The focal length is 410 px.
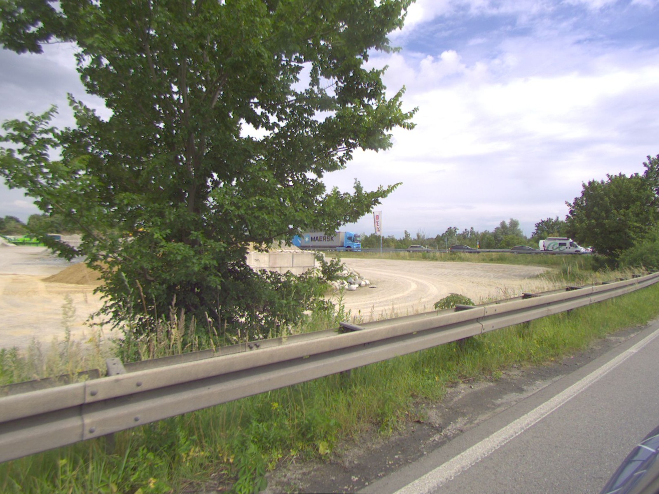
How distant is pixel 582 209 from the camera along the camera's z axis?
113ft

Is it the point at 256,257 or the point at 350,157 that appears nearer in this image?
the point at 350,157

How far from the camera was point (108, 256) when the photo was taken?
14.4 ft

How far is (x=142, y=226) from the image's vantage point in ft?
14.5

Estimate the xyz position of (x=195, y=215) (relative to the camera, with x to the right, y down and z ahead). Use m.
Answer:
(-1.65, -0.38, 5.01)

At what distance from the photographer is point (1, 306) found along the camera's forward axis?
18.7 meters

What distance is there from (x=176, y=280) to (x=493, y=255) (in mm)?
65203

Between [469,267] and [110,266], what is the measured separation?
4595 cm

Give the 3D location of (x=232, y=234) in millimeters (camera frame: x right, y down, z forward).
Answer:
(-1224, -146, 5125)

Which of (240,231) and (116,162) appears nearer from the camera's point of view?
(240,231)

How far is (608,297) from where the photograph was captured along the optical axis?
371 inches

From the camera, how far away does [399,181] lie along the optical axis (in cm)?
611

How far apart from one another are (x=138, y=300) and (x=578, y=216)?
1499 inches

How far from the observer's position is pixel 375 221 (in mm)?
70318

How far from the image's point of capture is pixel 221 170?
17.4 feet

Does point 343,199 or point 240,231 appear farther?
point 343,199

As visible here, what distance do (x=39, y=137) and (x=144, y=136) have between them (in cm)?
227

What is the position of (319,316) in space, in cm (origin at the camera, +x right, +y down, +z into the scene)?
(-42, 276, 1678)

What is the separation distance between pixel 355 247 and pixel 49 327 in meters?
65.6

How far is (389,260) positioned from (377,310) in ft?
129

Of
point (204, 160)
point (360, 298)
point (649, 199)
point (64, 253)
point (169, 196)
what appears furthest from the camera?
point (649, 199)

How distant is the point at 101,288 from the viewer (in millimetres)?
4346

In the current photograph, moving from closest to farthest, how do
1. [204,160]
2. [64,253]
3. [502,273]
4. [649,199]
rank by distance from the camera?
[64,253] < [204,160] < [649,199] < [502,273]
